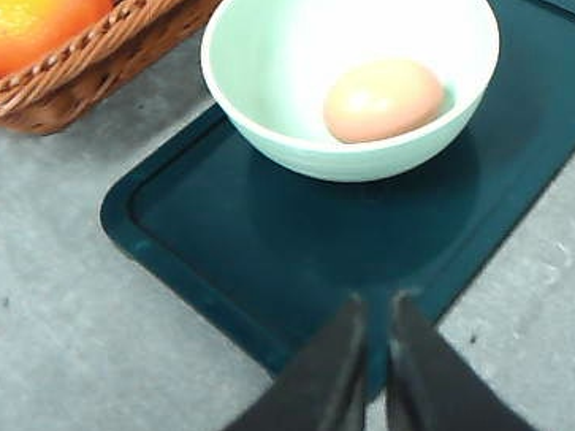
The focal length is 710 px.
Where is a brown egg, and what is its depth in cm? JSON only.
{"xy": [387, 97], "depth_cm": 32.1}
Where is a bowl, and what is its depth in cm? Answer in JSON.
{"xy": [327, 10], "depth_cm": 37.3}
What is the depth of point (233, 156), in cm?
35.7
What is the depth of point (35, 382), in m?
0.293
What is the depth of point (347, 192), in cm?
34.1
